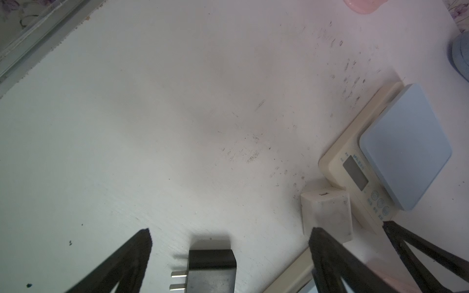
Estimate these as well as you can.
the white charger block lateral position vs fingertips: right 114 millimetres
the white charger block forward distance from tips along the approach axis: 80 millimetres
